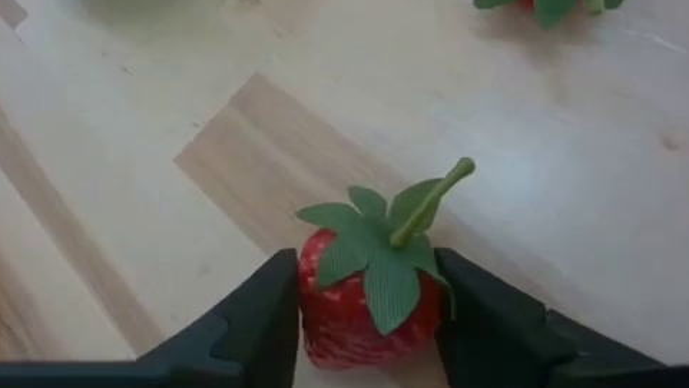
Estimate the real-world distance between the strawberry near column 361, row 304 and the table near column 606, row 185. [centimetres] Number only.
6.7
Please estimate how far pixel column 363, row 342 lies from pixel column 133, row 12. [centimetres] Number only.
14.2
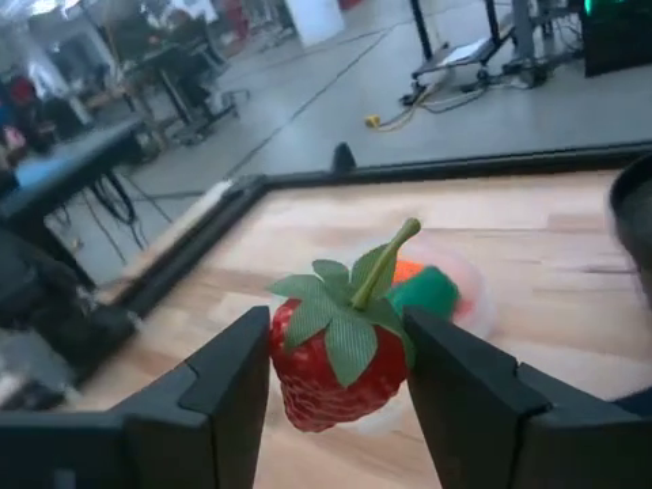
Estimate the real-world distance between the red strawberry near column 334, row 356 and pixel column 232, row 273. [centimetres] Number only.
49.6
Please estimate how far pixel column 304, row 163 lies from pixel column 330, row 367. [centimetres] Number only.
303.1
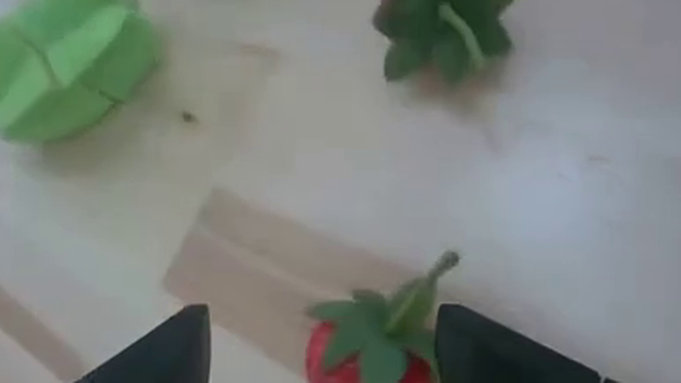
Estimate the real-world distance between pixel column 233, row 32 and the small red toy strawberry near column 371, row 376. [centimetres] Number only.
14.1
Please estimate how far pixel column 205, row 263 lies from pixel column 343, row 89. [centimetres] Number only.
7.0
